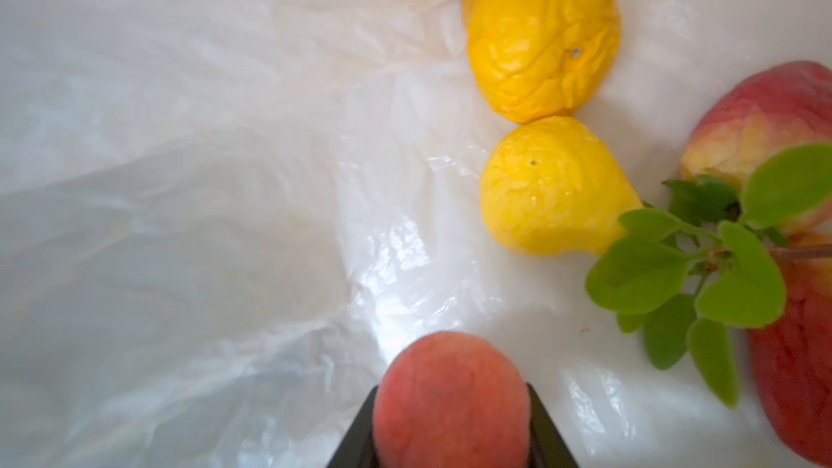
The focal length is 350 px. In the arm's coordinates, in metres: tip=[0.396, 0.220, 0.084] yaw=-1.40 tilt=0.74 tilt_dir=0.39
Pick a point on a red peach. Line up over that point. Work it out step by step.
Red peach: pixel (448, 430)
Spot straight below the gripper: (447, 403)
Offset right in the picture ≈ 0.006 m
Offset up in the picture ≈ 0.003 m
Picture right, in the arm's axes = (cos(yaw), sin(yaw)) = (cos(-1.40), sin(-1.40)) = (0.170, -0.985)
Picture up, in the arm's axes = (-sin(yaw), cos(yaw)) = (0.985, 0.170)
Move = offset right * picture right + offset up * picture up = 0.006 * (0.170, -0.985) + 0.003 * (0.985, 0.170) = (0.004, -0.005) m
Goal = tip + move = (0.396, 0.220) + (0.004, -0.005) = (0.400, 0.215) m
Distance to move = sqrt(0.004^2 + (-0.005)^2) = 0.006 m
Lined up before moving (within 0.02 m)? 0.006 < 0.02, so yes
